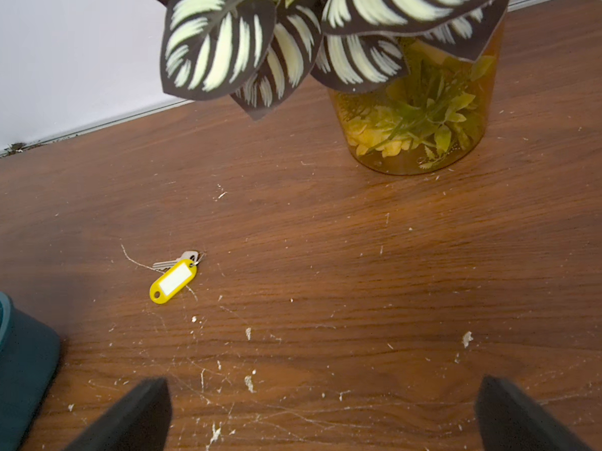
What planar nudge makes the fingers point straight at the potted plant near (x=412, y=110)? Measure in cm. No need to be exact.
7 to the right / 3 up
What's the forward offset of the potted plant near (x=412, y=110) from the fingertips along the tool axis? Measure in cm. No need to be exact. Digits only.
21
